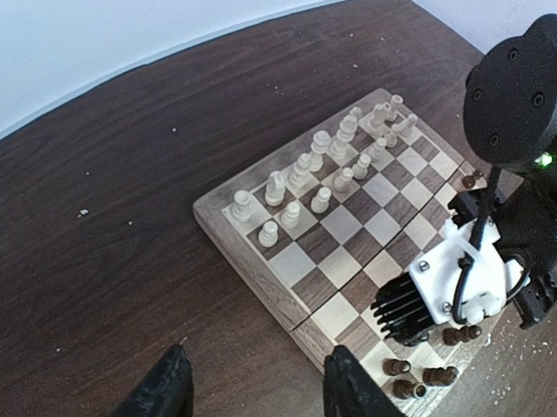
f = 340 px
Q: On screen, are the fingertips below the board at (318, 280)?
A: yes
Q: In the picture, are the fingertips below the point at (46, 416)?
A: no
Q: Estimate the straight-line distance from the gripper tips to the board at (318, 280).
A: 190 mm
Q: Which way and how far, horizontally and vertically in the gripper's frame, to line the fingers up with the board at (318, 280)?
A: 50 mm to the right, then 98 mm down
